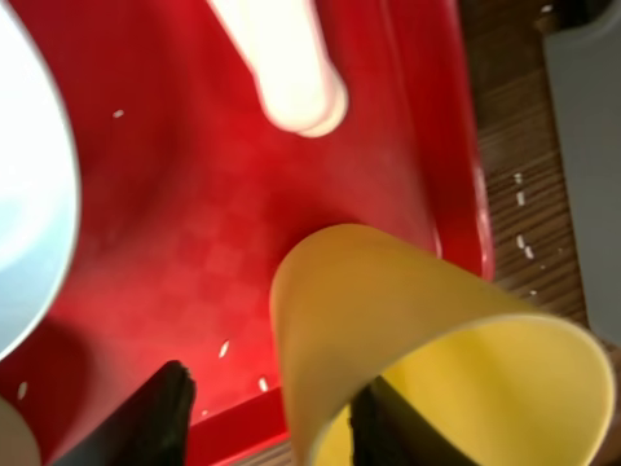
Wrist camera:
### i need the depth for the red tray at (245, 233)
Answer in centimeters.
15.1 cm.

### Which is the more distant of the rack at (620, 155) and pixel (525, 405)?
The rack at (620, 155).

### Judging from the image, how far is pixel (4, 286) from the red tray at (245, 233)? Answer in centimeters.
7.9 cm.

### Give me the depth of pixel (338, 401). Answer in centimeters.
8.0 cm.

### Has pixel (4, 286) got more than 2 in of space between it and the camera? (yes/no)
Yes.

